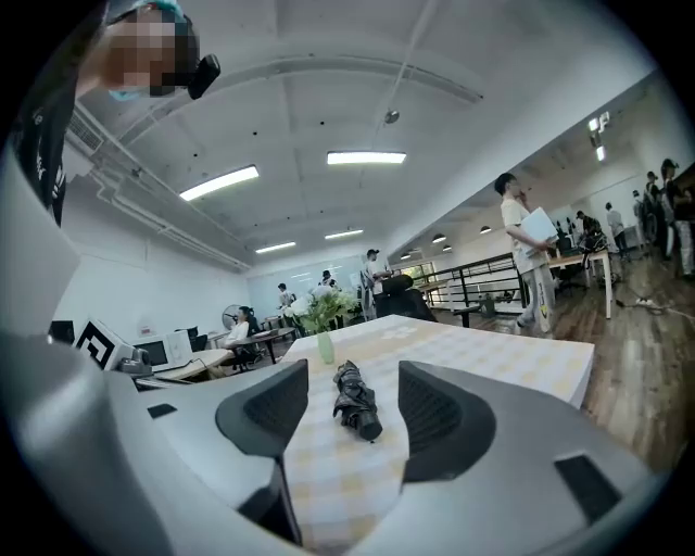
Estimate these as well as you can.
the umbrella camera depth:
0.29 m
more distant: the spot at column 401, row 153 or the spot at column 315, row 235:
the spot at column 315, row 235
